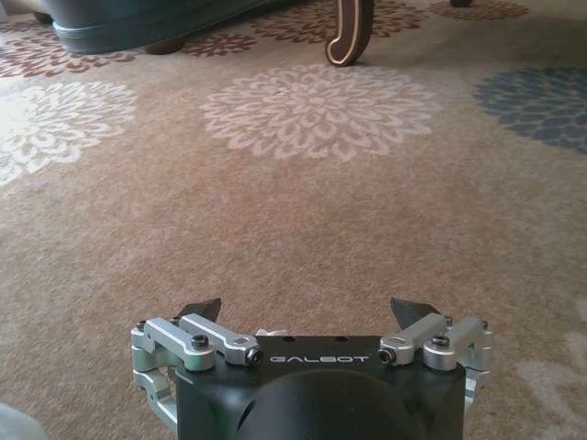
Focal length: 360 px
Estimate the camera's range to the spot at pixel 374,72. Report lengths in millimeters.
Approximately 765mm.
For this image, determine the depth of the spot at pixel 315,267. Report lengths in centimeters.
Roughly 37.5cm.
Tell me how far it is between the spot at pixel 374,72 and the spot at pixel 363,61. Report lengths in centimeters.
approx 7.0cm
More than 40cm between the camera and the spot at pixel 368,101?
Yes.
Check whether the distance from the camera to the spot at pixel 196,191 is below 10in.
No.
